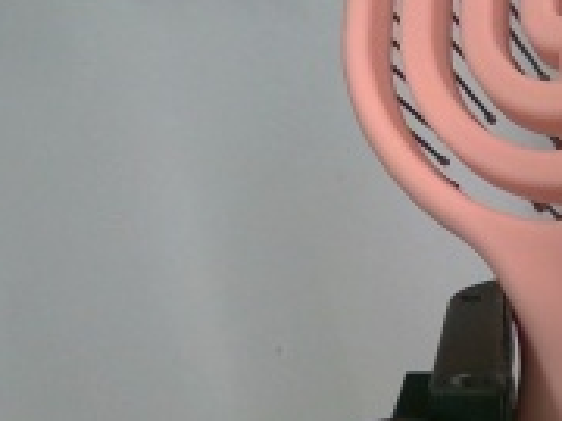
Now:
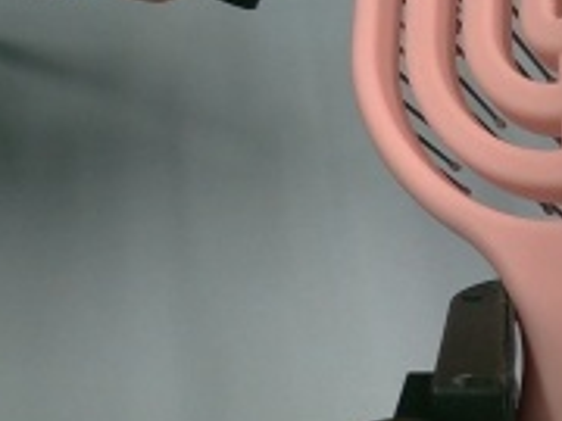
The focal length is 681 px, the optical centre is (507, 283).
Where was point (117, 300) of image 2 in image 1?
[21, 134]
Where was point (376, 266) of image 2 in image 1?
[298, 70]
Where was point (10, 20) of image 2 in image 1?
out of view
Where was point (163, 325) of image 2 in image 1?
[75, 153]
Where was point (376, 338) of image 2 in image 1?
[306, 141]
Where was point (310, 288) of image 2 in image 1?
[230, 99]
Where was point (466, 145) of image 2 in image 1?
moved
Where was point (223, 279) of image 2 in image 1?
[134, 100]
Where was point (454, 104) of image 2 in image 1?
moved
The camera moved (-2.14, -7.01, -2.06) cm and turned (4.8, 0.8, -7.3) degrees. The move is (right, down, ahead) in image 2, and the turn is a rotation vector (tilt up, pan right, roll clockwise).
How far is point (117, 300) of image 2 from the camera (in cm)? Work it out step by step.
Match in image 1: (21, 134)
Lens distortion: small
With the camera's turn undone = (21, 134) rotated by (-4.8, -0.8, 7.3) degrees = (35, 131)
Shift in y = 131 - 300 = -169 px
Pixels from centre = 131 - 283 = -152 px
Depth = (focal length * move down - pixels from centre * move ahead) / shift = (681 * (-7.01) - (-152) * (-2.06)) / (-169) = (-4773.81 - 313.12) / (-169) = -5086.93 / (-169) = 30.1 cm
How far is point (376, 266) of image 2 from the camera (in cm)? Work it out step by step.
Match in image 1: (298, 70)
Lens distortion: small
With the camera's turn undone = (298, 70) rotated by (-4.8, -0.8, 7.3) degrees = (317, 106)
Shift in y = 106 - 266 = -160 px
Pixels from centre = 106 - 283 = -177 px
Depth = (focal length * move down - pixels from centre * move ahead) / shift = (681 * (-7.01) - (-177) * (-2.06)) / (-160) = (-4773.81 - 364.62) / (-160) = -5138.43 / (-160) = 32.1 cm
